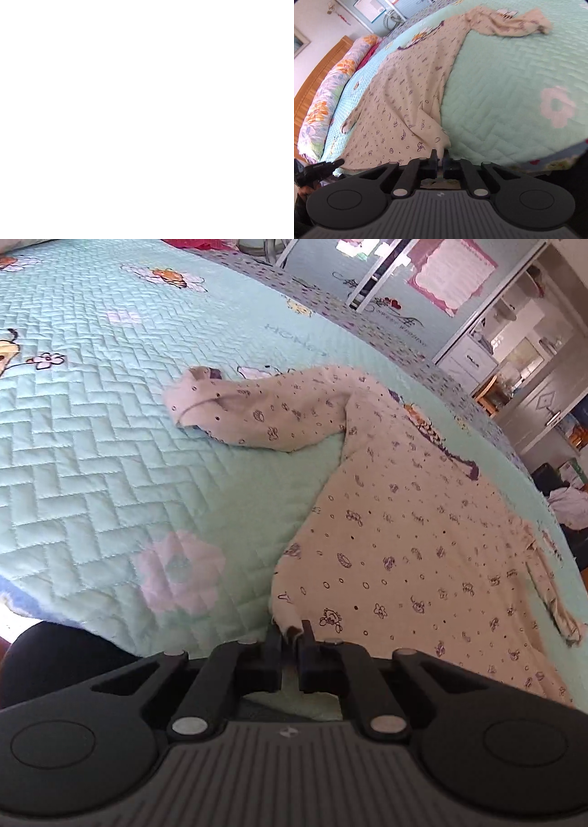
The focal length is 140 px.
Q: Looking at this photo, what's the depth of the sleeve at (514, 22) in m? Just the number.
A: 0.18
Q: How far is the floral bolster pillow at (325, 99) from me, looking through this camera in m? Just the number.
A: 0.77
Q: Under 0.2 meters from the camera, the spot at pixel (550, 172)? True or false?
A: True.
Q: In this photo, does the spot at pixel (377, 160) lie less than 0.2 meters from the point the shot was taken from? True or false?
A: False.
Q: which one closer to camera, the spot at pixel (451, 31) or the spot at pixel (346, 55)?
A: spot at pixel (451, 31)
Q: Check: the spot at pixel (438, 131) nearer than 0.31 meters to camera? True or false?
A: True.
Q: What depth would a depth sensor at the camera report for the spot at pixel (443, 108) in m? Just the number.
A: 0.22
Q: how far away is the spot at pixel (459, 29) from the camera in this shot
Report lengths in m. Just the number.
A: 0.32
